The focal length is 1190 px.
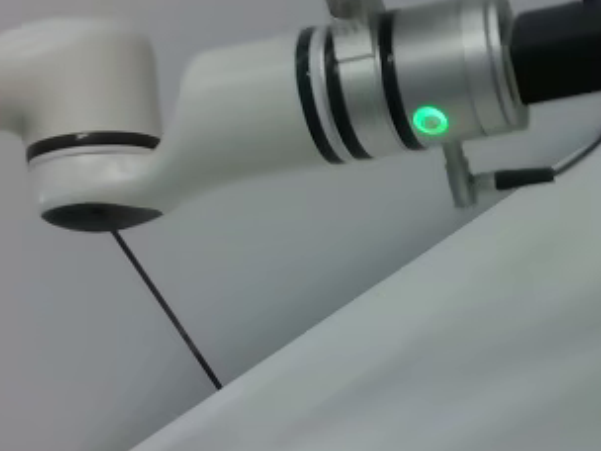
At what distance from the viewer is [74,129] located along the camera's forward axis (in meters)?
0.493

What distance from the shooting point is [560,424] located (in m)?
0.553

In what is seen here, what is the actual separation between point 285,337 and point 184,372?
8.0cm

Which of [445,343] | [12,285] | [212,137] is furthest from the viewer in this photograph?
[12,285]

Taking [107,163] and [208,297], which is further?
[208,297]

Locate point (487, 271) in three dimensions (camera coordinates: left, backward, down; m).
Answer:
(-0.125, -0.798, 0.031)

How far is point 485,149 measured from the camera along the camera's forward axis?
0.928 metres

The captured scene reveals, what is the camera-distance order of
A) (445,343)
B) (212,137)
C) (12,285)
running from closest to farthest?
(212,137) < (445,343) < (12,285)

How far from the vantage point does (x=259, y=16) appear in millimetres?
875

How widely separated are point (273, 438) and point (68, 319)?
0.199 metres

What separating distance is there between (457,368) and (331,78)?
281 millimetres

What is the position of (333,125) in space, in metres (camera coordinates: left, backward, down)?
(-0.012, -0.449, -0.037)

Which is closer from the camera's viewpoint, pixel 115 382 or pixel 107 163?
pixel 107 163

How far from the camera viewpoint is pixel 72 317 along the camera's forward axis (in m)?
0.858

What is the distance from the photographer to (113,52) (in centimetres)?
50.7

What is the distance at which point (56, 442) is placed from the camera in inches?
34.02

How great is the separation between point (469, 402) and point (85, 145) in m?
0.254

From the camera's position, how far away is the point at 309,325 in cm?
91.1

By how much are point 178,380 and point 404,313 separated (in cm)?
18.1

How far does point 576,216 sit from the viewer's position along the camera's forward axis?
0.802 m

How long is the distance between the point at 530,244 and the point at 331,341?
0.156 meters

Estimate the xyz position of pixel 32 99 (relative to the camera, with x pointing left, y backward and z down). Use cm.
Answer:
(10.6, -49.9, -5.0)
